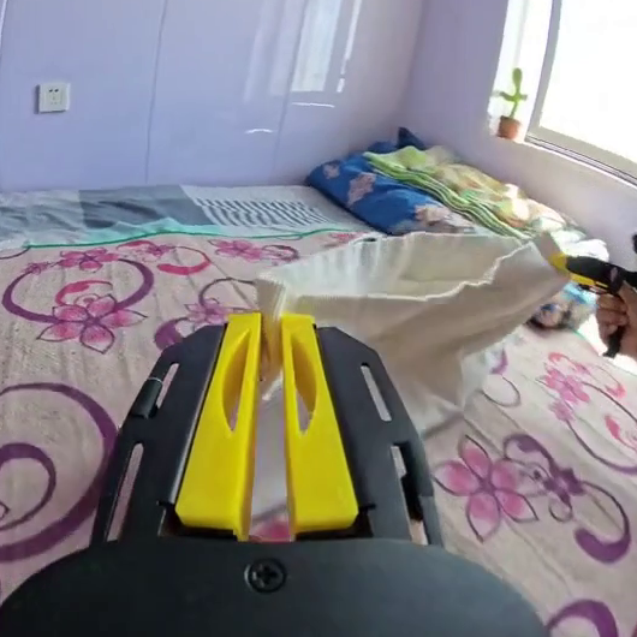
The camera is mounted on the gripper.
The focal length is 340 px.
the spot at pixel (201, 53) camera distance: 949 millimeters.
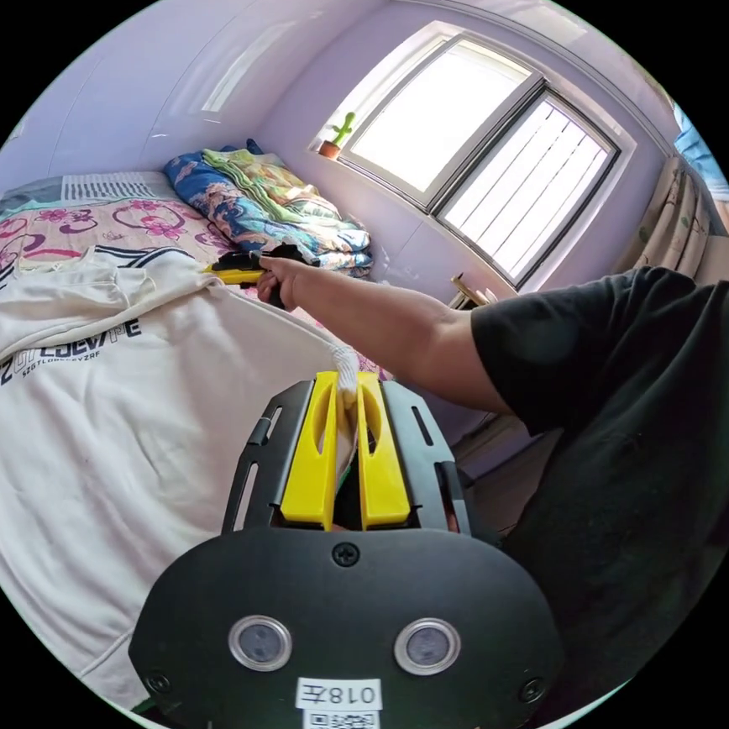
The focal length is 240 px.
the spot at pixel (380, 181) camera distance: 1068 millimeters.
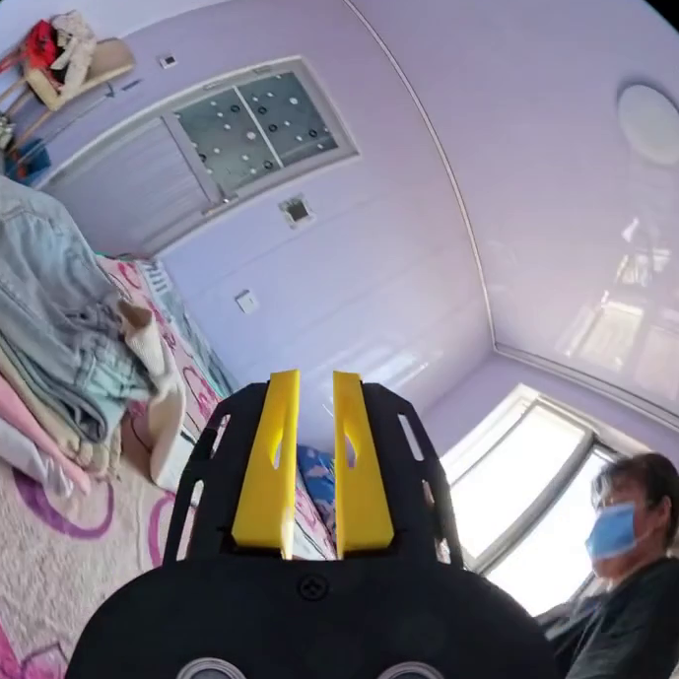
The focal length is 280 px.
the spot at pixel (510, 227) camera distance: 1864 millimeters.
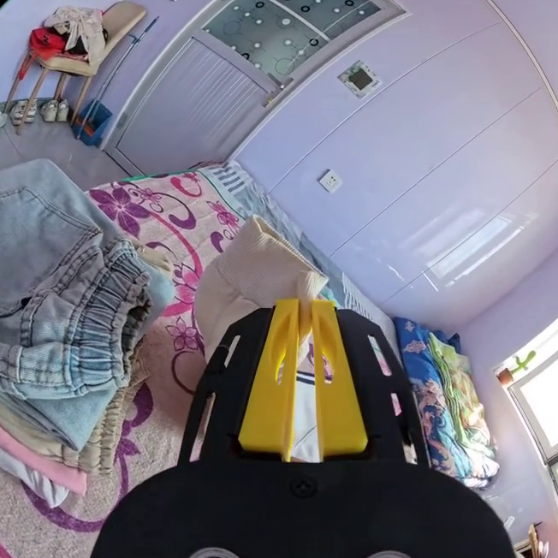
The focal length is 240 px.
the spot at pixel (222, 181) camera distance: 976 millimeters.
